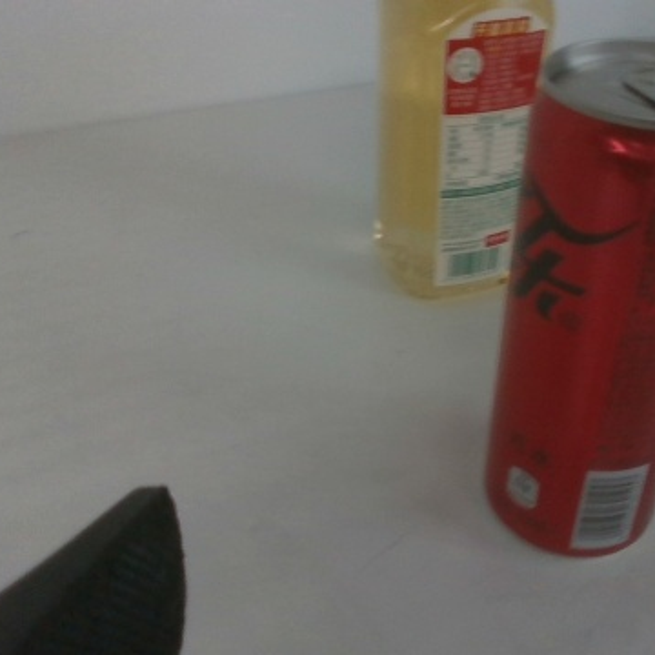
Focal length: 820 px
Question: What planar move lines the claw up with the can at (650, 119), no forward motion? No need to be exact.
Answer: right 47 millimeters; up 51 millimeters

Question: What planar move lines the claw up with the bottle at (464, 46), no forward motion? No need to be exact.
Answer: right 16 millimeters; up 60 millimeters

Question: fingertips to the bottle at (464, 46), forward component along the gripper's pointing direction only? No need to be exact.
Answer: 222 millimeters

